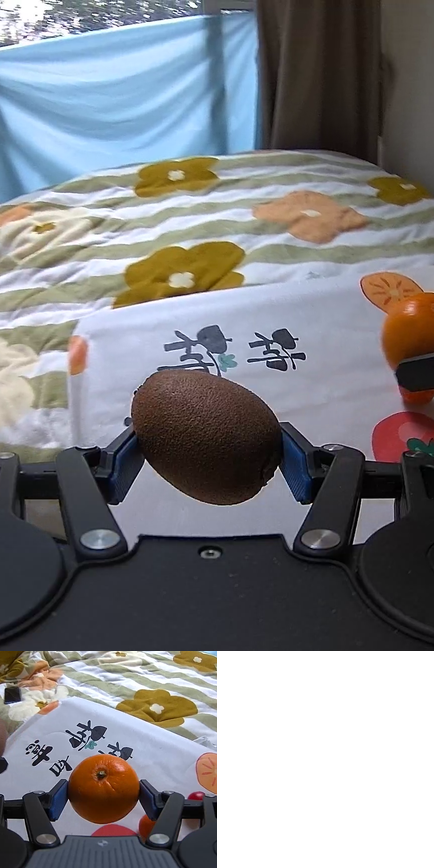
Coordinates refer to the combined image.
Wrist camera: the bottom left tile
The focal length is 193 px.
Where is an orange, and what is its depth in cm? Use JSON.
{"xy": [104, 788], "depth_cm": 12.1}
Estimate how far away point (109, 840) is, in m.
0.055
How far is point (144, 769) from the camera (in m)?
0.286
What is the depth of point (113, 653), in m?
1.001
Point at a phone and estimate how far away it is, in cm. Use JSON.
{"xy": [13, 695], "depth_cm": 80.6}
